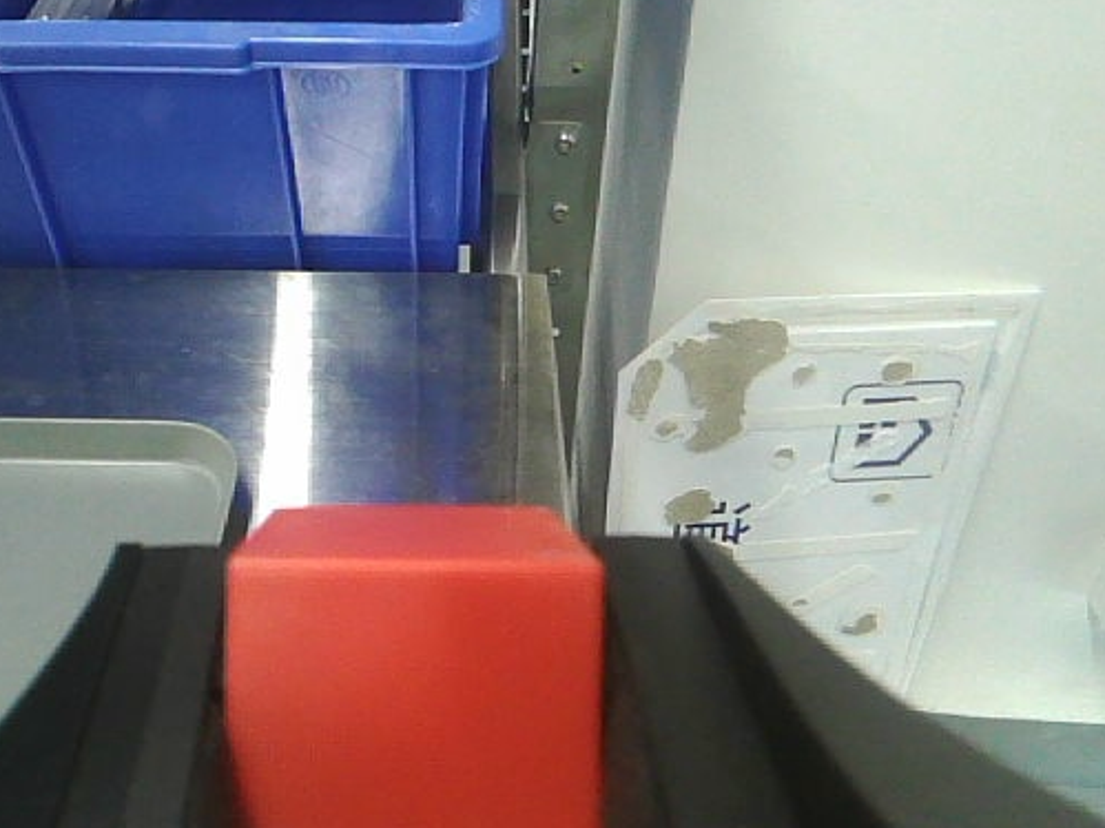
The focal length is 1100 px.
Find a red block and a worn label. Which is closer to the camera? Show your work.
Red block: at (415, 698), depth ≈ 9.3 cm
Worn label: at (831, 466), depth ≈ 93.5 cm
Comparison: 9.3 < 93.5
Answer: red block
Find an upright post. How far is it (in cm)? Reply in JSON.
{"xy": [576, 111], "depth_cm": 67.9}
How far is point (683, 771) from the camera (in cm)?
8.2
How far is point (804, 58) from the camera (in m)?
0.738
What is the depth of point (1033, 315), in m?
0.859
